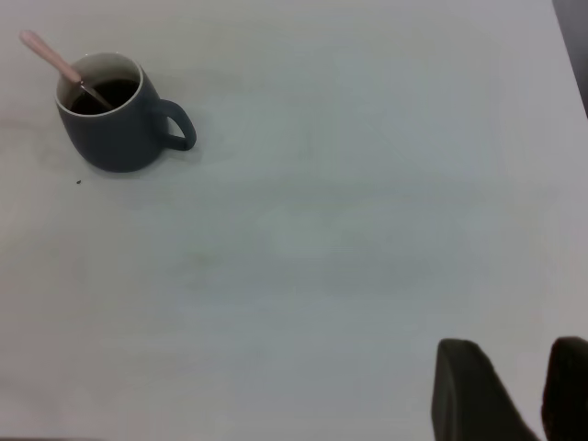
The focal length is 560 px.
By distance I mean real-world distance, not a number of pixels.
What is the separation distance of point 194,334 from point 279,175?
0.590 feet

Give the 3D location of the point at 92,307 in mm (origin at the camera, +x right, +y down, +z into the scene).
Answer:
(-173, 72, 496)

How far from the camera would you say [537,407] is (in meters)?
0.452

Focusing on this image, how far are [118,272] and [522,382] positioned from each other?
361mm

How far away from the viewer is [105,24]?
66.8 cm

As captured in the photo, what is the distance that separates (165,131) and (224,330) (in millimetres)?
212

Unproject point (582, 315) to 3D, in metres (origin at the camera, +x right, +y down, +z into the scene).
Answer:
(0.254, 0.079, 0.490)

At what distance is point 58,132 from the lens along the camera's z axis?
0.590 meters

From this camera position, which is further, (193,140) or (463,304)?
(193,140)

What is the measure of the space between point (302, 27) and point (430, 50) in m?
0.151

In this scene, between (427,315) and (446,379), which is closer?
(446,379)

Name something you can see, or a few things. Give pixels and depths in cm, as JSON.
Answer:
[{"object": "cup", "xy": [115, 124], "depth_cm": 51.2}]

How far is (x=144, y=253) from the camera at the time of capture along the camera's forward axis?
20.53 inches

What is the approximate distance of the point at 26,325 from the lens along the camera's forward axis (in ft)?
1.602

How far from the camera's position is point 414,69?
631 mm

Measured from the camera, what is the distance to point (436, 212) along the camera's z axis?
0.540 metres

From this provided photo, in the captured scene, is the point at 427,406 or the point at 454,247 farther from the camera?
the point at 454,247

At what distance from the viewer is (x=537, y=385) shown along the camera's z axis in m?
0.461
